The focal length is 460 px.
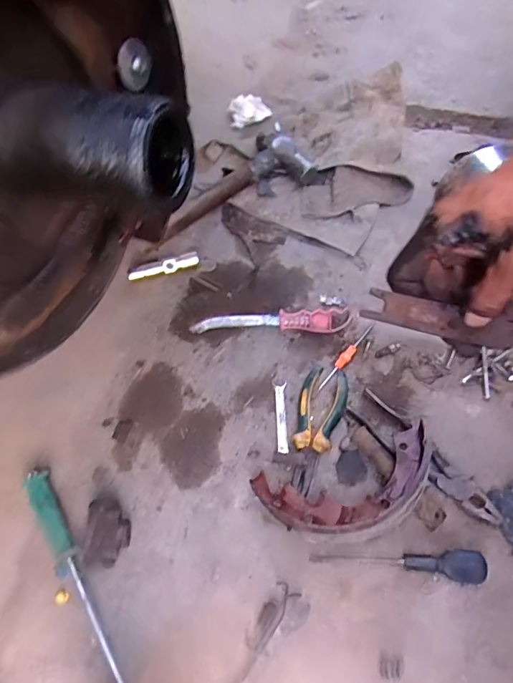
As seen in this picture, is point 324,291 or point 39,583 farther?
point 324,291

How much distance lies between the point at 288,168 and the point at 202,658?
0.664 meters

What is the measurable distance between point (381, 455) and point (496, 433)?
0.500 feet

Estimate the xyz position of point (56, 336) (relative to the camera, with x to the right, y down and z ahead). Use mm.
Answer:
(-127, -3, 291)

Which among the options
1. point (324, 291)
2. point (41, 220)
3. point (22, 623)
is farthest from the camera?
point (324, 291)

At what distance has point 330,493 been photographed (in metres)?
0.521

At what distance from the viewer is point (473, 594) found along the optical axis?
46.2 centimetres

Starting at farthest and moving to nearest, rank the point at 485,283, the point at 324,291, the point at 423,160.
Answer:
the point at 423,160, the point at 324,291, the point at 485,283

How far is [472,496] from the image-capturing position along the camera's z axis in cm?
49.8

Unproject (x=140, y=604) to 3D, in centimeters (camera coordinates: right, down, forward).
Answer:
(-12.0, 27.0, 47.2)

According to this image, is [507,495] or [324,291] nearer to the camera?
[507,495]

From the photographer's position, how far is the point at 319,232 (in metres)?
0.695

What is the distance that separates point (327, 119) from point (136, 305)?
455 mm

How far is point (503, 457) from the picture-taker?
53.7 centimetres

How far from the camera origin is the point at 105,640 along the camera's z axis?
0.454 m

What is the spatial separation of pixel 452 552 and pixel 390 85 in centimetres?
73.7

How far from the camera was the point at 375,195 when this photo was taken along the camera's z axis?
0.703m

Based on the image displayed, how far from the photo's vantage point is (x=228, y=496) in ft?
1.717

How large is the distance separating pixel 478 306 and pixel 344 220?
16.84 inches

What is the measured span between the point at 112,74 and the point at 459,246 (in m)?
0.226

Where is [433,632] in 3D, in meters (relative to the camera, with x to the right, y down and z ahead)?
(0.173, 0.285, 0.449)

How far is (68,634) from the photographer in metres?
0.465

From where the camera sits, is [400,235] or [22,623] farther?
[400,235]
